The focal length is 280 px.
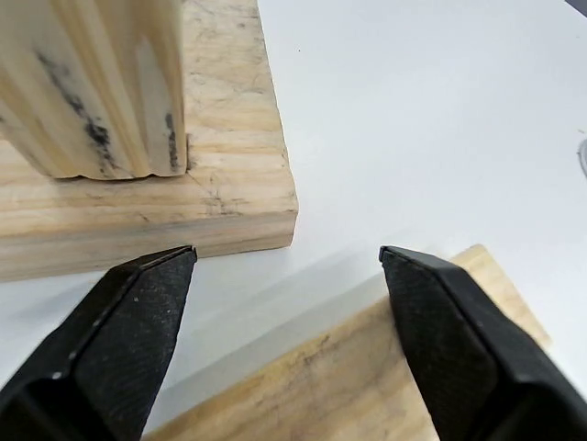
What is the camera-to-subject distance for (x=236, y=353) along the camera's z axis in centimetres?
9.0

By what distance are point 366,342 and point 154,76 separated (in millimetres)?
86

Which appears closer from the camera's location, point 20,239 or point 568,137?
point 20,239

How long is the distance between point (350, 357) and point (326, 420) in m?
0.017

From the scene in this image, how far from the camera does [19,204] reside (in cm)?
7.6

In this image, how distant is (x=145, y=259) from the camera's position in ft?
0.260

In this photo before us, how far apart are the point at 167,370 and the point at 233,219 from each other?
0.165ft

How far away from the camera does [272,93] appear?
102 mm

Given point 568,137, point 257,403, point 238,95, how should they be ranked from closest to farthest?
point 257,403
point 238,95
point 568,137

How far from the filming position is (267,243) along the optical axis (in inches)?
4.02

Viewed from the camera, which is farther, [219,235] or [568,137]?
[568,137]

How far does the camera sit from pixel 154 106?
65 millimetres

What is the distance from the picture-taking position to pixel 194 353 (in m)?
0.089

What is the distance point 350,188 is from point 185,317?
81 millimetres

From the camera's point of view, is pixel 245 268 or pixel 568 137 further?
pixel 568 137

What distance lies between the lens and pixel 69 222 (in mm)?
77

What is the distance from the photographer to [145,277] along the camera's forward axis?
2.80 inches

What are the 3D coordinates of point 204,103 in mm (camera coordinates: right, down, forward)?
(-30, -47, 98)

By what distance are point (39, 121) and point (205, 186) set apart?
40 mm

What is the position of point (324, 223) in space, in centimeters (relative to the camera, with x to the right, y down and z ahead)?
(1.4, -0.6, 11.2)

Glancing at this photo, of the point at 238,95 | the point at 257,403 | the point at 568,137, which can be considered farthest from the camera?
the point at 568,137

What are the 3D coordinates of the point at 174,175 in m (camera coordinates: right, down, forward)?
(-0.035, -0.019, 0.085)
